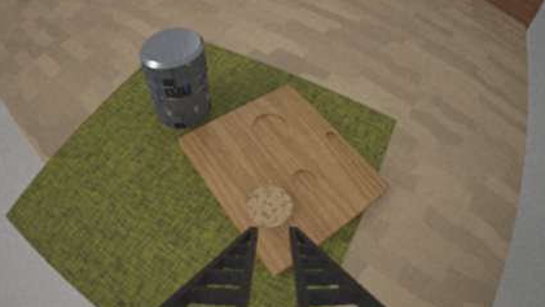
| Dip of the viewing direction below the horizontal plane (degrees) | 56 |
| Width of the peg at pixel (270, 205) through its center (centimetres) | 4.7 |
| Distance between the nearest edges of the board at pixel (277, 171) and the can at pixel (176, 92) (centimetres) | 1.2 |
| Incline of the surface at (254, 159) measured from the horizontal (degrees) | 0 |
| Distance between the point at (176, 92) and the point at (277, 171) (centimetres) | 14.3 |
